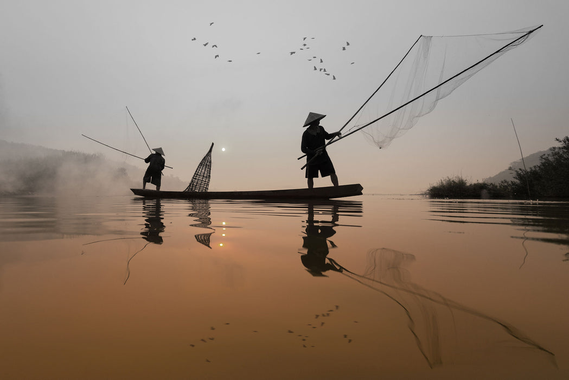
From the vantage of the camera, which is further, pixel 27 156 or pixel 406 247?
pixel 27 156

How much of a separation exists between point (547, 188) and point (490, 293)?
65.3 ft

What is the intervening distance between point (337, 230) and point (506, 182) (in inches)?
763

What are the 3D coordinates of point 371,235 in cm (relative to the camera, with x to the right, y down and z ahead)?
(69, 36, 228)

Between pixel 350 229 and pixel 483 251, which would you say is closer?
pixel 483 251

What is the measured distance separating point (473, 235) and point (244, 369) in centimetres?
221

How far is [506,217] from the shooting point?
11.9 feet

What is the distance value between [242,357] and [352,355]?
0.24 m

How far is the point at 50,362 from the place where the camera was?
58 cm

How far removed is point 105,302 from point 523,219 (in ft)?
14.1

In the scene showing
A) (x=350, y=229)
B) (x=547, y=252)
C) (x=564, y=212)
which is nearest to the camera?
(x=547, y=252)

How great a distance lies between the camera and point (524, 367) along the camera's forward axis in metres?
0.58

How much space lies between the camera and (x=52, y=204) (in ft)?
24.2

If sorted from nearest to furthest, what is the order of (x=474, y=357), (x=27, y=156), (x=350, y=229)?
(x=474, y=357)
(x=350, y=229)
(x=27, y=156)

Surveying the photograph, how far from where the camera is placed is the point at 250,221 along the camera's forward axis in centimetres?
332

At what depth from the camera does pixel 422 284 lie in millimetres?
1075

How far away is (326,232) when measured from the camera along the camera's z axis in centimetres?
239

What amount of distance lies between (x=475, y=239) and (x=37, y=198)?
1935 cm

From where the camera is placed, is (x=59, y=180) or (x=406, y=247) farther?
(x=59, y=180)

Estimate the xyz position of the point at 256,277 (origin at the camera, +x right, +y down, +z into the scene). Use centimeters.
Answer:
(-11, 35, 117)

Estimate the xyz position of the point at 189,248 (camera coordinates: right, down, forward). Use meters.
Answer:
(-0.56, 0.34, 1.69)

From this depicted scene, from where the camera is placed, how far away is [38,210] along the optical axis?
5.01 metres

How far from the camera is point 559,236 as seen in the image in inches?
84.4
